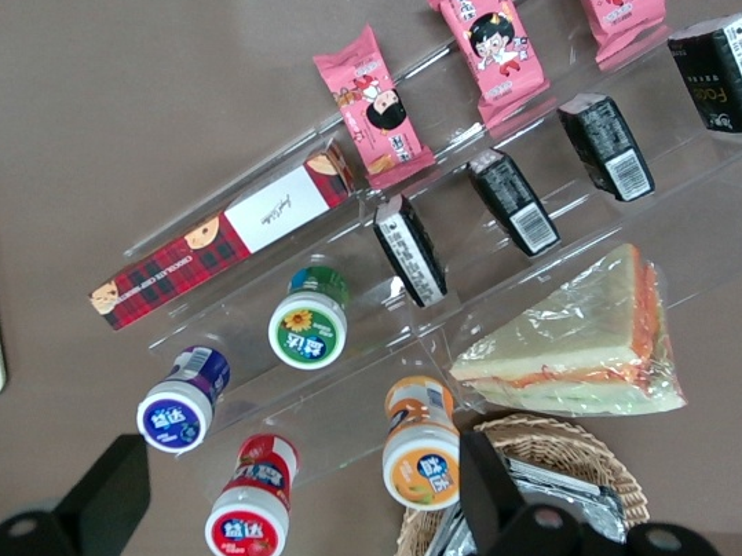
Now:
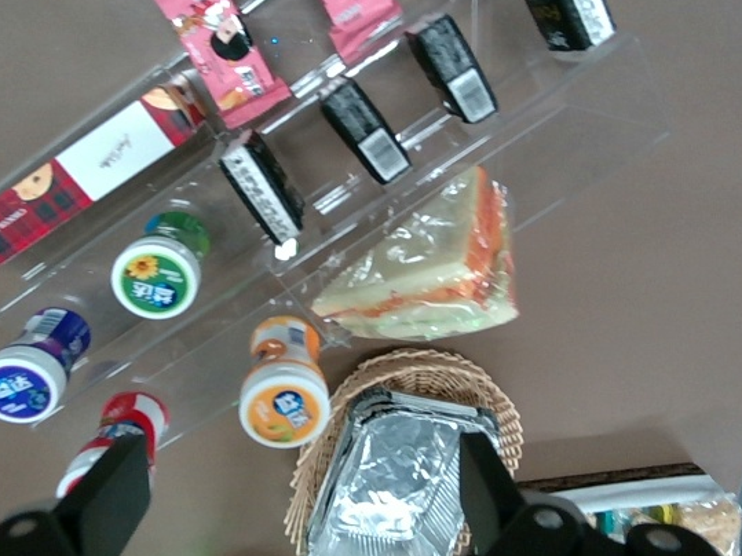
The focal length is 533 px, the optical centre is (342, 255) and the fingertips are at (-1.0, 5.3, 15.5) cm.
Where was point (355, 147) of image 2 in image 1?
[506, 220]
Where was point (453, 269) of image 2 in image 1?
[617, 353]
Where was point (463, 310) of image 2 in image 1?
[623, 394]
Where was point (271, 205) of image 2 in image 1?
[419, 269]
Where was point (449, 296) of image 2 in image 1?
[610, 379]
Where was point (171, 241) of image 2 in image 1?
[325, 297]
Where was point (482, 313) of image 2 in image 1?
[645, 399]
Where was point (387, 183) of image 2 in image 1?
[534, 255]
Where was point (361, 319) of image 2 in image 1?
[502, 388]
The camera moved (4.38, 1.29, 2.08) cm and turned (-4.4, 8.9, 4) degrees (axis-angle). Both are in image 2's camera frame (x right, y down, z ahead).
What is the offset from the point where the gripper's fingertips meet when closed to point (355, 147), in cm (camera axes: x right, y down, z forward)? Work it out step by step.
Same point in image 1: (506, 220)
Lens distortion: small
Without the rotation = (506, 220) rotated by (4.4, -8.9, -4) degrees = (416, 172)
Parallax in x = 416 - 355 = 61 px
Pixels from centre = 416 - 342 = 74 px
Depth = (focal length * move right - pixels from centre * move ahead) / parallax = (533 * 4.38 - 74 * 2.08) / 61 = (2334.54 - 153.92) / 61 = 2180.62 / 61 = 35.7 cm
Right of the camera = (x - centre x) * depth / focal length = (355 - 342) * 35.7 / 533 = 0.9 cm
Down from the camera = (y - centre y) * depth / focal length = (147 - 255) * 35.7 / 533 = -7.2 cm
Offset = (right, down, depth) - fingertips = (0.9, -7.2, 35.7) - (-1.0, 5.3, 15.5) = (1.9, -12.5, 20.2) cm
Between the fingers? no
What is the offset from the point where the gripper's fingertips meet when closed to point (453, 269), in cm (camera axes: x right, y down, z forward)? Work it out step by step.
Same point in image 1: (617, 353)
Lens distortion: small
Without the rotation = (617, 353) rotated by (4.4, -8.9, -4) degrees = (521, 291)
Parallax in x = 521 - 453 = 68 px
Pixels from centre = 521 - 342 = 179 px
Depth = (focal length * move right - pixels from centre * move ahead) / parallax = (533 * 4.38 - 179 * 2.08) / 68 = (2334.54 - 372.32) / 68 = 1962.22 / 68 = 28.9 cm
Right of the camera = (x - centre x) * depth / focal length = (453 - 342) * 28.9 / 533 = 6.0 cm
Down from the camera = (y - centre y) * depth / focal length = (269 - 255) * 28.9 / 533 = 0.8 cm
Offset = (right, down, depth) - fingertips = (6.0, 0.8, 28.9) - (-1.0, 5.3, 15.5) = (7.0, -4.5, 13.4) cm
Between the fingers? no
